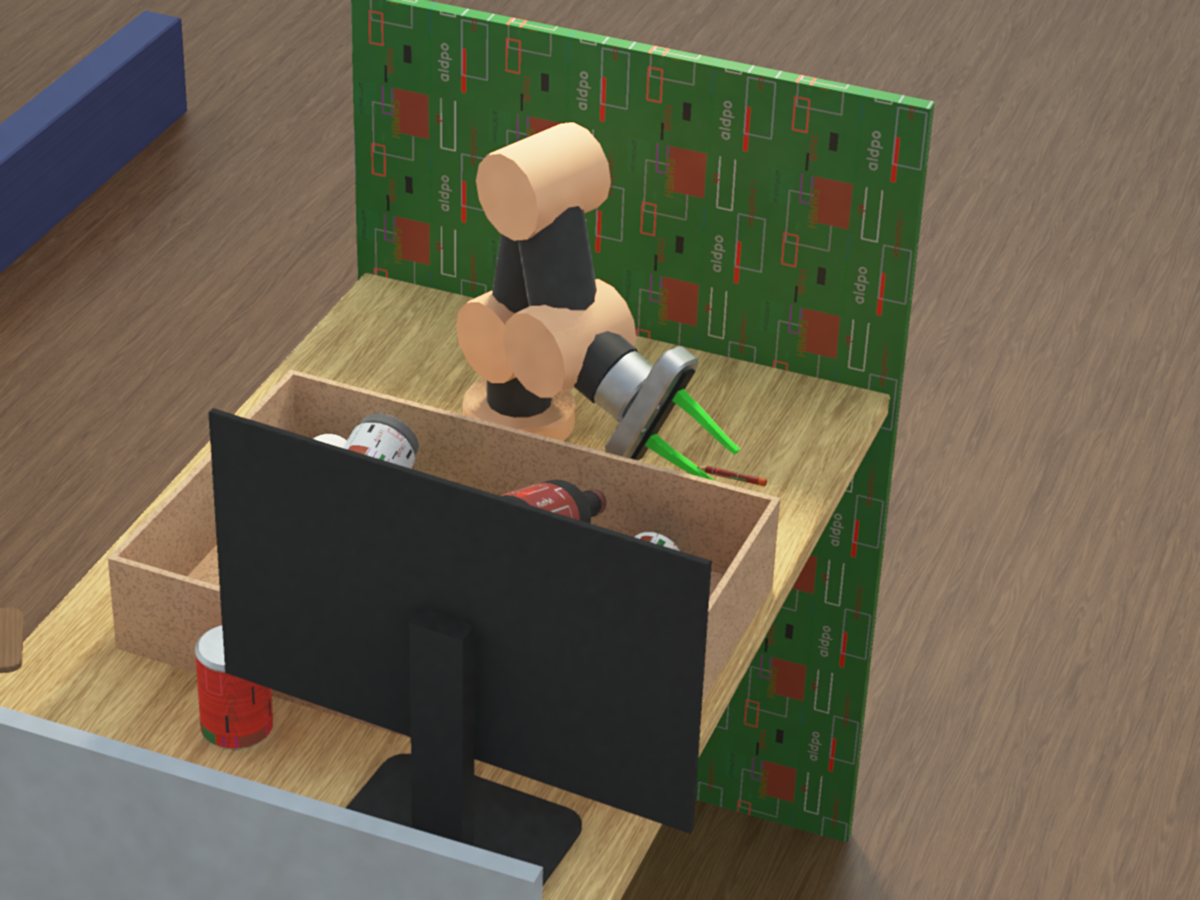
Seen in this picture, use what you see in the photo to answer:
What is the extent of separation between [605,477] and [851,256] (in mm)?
464

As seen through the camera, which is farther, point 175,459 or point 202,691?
point 175,459

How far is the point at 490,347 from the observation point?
10.094ft

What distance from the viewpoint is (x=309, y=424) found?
3078 mm

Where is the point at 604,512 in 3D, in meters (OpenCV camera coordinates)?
(0.005, 0.070, 2.972)

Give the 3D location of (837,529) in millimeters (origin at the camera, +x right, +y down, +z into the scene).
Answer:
(306, 102, 3408)

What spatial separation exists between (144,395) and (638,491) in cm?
182.8

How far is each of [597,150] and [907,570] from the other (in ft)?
4.736

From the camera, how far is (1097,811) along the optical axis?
3.758 m

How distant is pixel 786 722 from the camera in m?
3.613

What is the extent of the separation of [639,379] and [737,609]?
0.295 meters

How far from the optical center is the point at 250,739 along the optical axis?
2.681 meters

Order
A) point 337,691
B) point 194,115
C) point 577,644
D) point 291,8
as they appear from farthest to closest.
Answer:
point 291,8
point 194,115
point 337,691
point 577,644

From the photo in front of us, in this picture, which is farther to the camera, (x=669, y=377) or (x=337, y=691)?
(x=669, y=377)

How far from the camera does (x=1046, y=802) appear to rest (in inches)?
148.43

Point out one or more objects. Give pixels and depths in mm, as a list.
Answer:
- monitor [462,638]: 2401 mm

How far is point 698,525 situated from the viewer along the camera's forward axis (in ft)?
9.608

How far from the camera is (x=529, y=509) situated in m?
2.319
